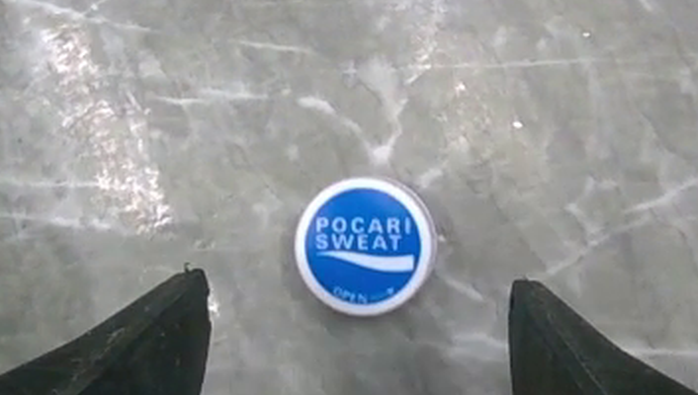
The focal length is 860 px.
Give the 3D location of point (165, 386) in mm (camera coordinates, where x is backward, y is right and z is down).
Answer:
(-122, -26, 27)

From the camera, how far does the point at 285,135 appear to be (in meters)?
0.198

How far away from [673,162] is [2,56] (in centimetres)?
15.7

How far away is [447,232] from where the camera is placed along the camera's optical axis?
0.638 ft

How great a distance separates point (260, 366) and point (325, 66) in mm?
71

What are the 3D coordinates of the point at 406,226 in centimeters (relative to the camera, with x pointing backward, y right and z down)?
(-18.0, 1.2, 0.6)

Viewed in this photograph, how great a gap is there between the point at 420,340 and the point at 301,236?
38 mm

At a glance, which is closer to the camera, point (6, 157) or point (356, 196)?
point (356, 196)

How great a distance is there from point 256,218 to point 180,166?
2.1 centimetres

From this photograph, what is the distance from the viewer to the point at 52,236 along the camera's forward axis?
0.668 ft

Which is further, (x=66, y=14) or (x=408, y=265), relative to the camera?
(x=66, y=14)

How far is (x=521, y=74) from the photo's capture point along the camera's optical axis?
193mm

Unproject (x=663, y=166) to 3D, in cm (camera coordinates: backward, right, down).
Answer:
(-19.0, 7.1, -0.7)

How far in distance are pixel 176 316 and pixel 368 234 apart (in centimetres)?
6.2

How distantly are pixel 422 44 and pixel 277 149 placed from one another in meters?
0.041

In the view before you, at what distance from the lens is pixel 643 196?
0.624 ft

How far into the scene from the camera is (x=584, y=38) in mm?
192

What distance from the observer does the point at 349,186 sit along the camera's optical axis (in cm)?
18.2

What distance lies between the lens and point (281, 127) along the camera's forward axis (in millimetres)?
198

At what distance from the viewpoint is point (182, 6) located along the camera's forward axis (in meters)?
0.201
